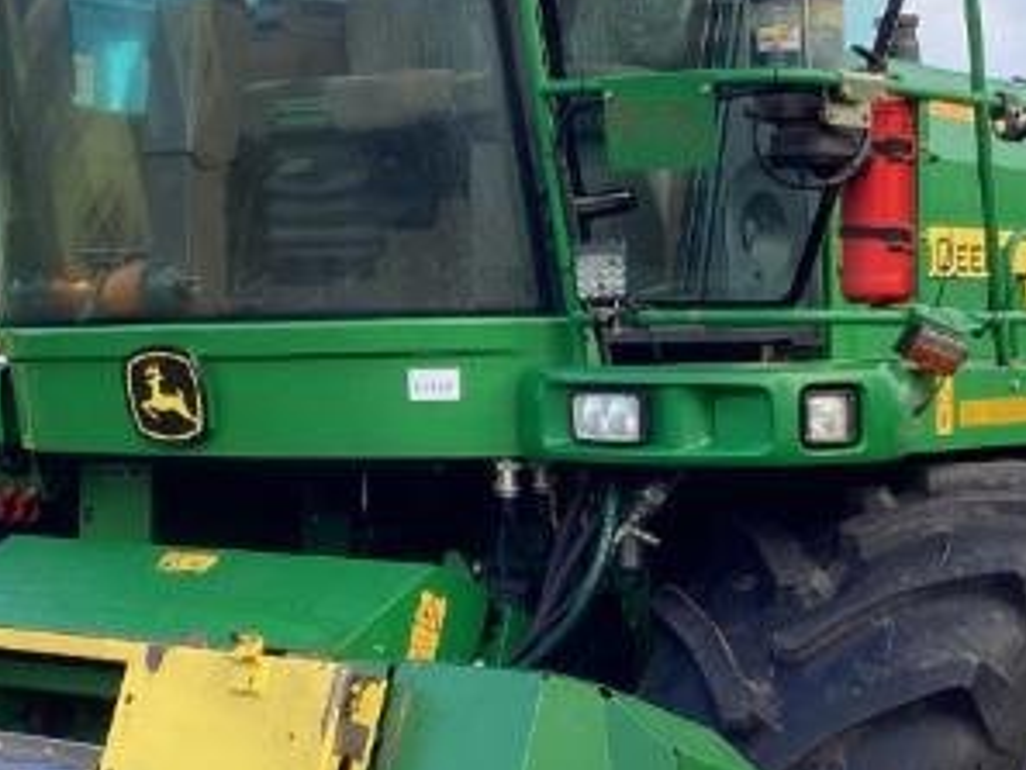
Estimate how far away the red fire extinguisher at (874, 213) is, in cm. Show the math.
Opposite edges: (879, 96), (877, 307)
Actual size ~ 35.0 cm
Size in the image = sqrt((879 - 877)**2 + (307 - 96)**2) = 211 px
Focal length ~ 2370 px
Distance from the camera = focal length * actual size / size in the image = 2370 * 35.0 / 211 = 393.1 cm
